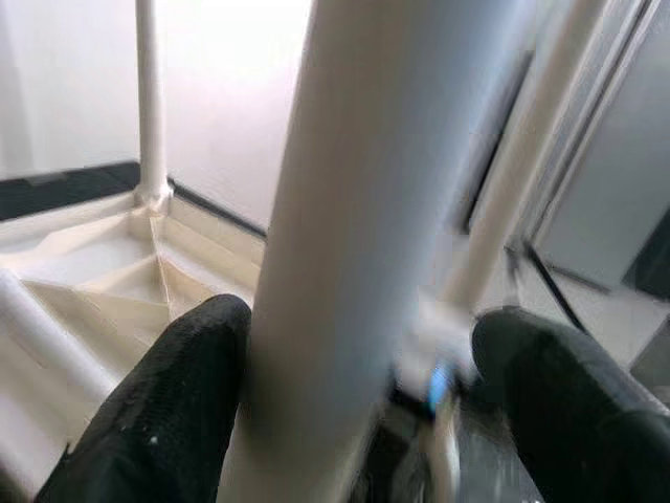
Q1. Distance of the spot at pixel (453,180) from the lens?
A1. 0.065m

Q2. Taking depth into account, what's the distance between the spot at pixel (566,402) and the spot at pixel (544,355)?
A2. 0.009m

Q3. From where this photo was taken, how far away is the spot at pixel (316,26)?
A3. 0.060m

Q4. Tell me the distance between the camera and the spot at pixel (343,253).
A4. 0.065m

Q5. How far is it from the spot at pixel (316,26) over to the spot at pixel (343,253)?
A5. 0.033m

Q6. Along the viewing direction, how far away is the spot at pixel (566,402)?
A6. 0.068m

